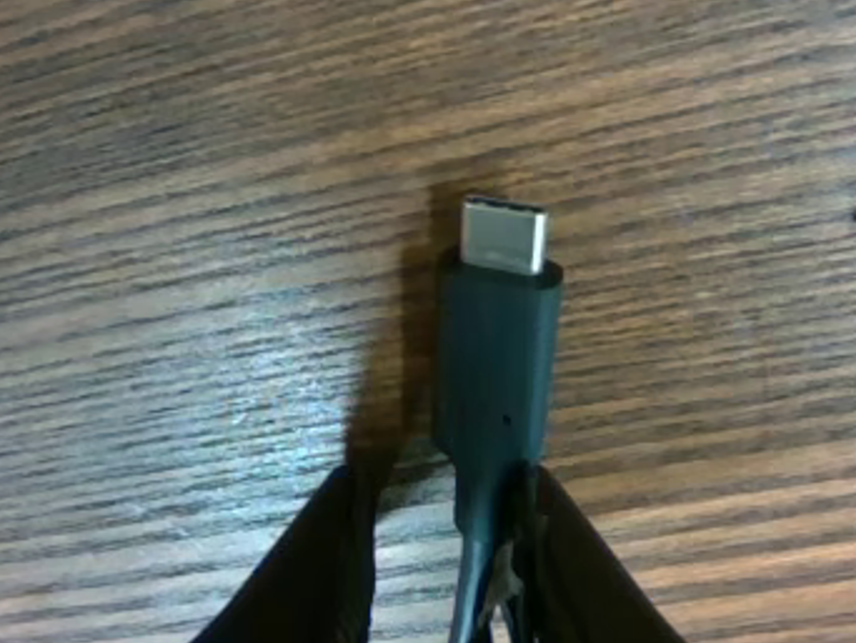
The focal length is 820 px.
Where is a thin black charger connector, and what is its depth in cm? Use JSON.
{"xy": [499, 281], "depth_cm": 8.1}
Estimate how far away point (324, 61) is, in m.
0.077
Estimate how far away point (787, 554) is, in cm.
9.7
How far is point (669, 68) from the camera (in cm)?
7.5
